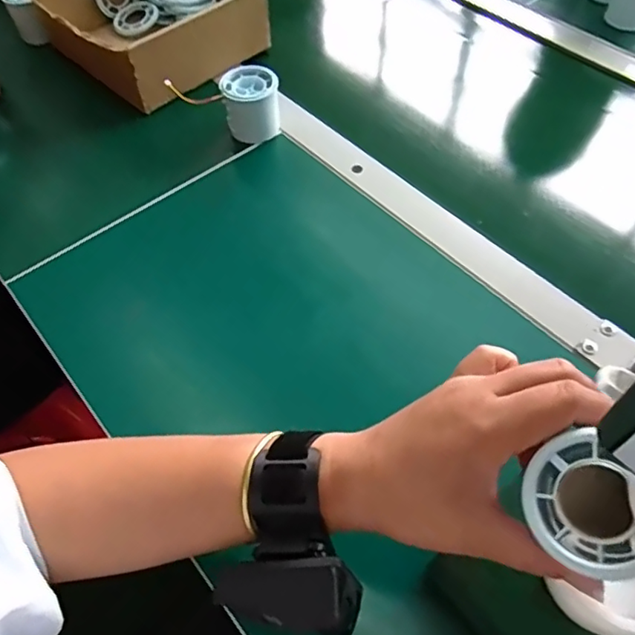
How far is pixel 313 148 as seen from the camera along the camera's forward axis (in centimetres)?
55.8

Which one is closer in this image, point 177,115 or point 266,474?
point 266,474

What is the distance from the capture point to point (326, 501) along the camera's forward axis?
267mm

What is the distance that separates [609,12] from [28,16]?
2.371 feet

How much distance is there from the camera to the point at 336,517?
269mm

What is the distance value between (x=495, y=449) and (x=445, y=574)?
0.127 m

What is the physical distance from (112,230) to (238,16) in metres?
0.296

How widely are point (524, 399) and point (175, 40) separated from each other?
522mm

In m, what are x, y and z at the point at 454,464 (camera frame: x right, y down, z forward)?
(0.059, 0.063, 0.239)

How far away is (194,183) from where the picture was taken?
538 millimetres

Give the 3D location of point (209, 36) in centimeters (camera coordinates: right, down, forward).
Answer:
(-11.7, -30.5, 60.4)

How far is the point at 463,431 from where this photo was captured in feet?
0.787

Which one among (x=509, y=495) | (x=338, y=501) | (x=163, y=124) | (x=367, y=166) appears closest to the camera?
(x=509, y=495)

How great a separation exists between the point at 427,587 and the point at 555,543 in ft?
0.431

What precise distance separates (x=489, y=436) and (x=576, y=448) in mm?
35

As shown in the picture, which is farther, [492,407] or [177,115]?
[177,115]

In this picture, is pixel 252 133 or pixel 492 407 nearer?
pixel 492 407

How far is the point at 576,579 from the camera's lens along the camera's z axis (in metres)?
0.235

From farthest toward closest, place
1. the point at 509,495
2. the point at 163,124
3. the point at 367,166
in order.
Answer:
the point at 163,124, the point at 367,166, the point at 509,495

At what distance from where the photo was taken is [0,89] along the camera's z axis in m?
0.651

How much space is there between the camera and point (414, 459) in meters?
0.248

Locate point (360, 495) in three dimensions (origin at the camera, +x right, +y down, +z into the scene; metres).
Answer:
(0.020, 0.083, 0.261)

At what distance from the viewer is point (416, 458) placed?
248mm
